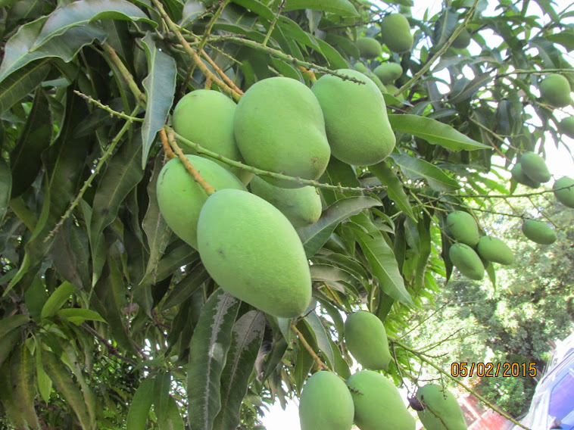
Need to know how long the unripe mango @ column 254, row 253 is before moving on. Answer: 0.105m
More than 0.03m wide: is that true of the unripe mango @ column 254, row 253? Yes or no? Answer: Yes
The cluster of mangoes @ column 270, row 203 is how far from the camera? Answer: 0.579m
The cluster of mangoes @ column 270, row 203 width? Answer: 0.202m
